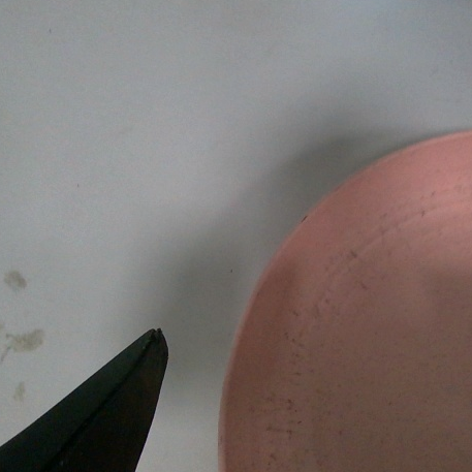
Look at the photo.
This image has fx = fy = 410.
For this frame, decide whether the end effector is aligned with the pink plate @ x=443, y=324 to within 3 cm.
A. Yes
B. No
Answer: B. No
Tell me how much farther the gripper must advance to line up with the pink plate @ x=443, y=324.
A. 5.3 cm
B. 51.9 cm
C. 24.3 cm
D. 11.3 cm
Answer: A. 5.3 cm
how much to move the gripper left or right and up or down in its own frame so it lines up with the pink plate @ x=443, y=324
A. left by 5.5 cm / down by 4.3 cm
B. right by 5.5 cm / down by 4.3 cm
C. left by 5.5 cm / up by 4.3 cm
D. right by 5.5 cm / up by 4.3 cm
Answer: B. right by 5.5 cm / down by 4.3 cm
